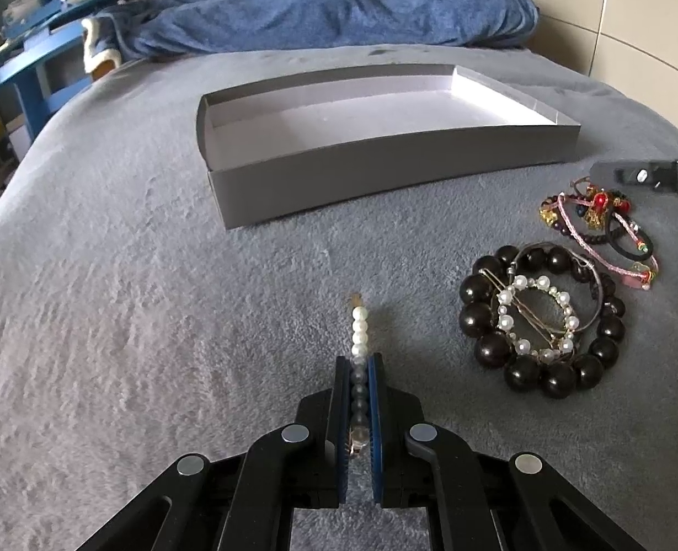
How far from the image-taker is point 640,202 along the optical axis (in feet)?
0.661

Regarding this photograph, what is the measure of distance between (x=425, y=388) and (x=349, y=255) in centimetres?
7.4

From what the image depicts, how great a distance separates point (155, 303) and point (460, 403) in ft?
0.458

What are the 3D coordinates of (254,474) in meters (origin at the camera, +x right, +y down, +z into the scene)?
(-0.019, 0.043, 0.063)

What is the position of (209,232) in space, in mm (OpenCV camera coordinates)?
(-73, -24, 180)

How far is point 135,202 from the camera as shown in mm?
210

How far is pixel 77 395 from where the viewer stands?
0.109 metres

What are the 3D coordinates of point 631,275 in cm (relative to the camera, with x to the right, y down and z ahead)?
(16.0, -0.1, 13.5)

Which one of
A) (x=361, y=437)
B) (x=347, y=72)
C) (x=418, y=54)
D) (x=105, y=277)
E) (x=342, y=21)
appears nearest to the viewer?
(x=361, y=437)

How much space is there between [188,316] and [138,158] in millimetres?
218

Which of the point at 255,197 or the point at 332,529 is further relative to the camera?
the point at 255,197

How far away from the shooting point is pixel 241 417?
0.107 meters

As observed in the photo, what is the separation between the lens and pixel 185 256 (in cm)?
16.7

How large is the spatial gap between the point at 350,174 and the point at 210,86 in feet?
1.329

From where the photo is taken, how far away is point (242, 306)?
0.467ft

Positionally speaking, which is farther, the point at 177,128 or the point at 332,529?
the point at 177,128

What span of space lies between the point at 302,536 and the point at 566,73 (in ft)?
3.269

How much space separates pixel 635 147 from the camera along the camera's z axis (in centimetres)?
29.9

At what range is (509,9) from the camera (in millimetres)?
685

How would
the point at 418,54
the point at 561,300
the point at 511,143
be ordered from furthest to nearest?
the point at 418,54 → the point at 511,143 → the point at 561,300

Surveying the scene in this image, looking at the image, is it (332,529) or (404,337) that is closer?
(332,529)

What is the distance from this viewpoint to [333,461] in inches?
2.81

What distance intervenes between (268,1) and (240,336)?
1.011 metres
